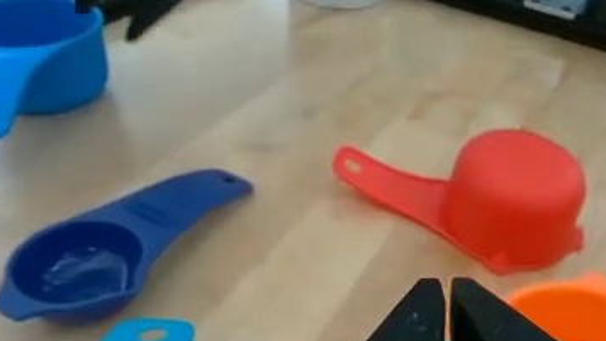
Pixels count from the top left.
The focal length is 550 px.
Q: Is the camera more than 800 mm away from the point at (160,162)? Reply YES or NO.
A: NO
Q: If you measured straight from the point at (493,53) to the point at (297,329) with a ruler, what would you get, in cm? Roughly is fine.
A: Straight line: 34 cm.
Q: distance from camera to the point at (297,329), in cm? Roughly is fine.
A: 24 cm from the camera.
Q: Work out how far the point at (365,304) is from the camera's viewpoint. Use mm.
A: Roughly 254 mm from the viewpoint.
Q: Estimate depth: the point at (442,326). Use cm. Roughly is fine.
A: 8 cm from the camera.
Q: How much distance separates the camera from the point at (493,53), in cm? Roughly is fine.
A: Close to 48 cm.
